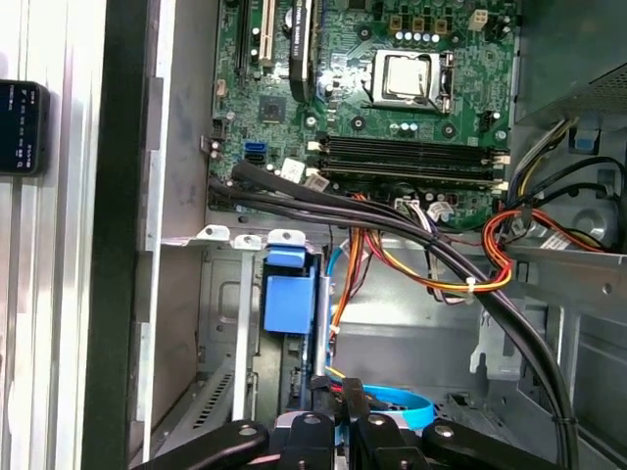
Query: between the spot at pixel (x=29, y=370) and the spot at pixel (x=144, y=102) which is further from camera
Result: the spot at pixel (x=29, y=370)
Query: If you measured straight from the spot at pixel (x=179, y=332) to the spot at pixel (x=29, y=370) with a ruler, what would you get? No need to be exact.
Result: 175 millimetres
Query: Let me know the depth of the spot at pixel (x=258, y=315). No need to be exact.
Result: 187 millimetres
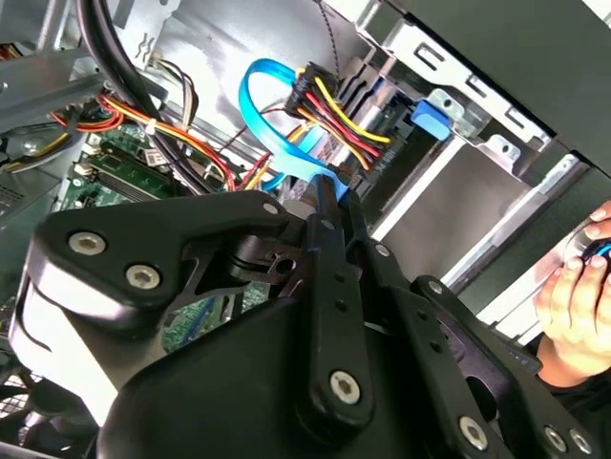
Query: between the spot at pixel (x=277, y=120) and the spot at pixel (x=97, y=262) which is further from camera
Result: the spot at pixel (x=277, y=120)
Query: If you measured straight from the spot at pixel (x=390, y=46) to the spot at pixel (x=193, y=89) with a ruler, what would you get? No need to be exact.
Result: 160 millimetres
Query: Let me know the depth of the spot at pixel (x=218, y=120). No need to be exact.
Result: 316 millimetres
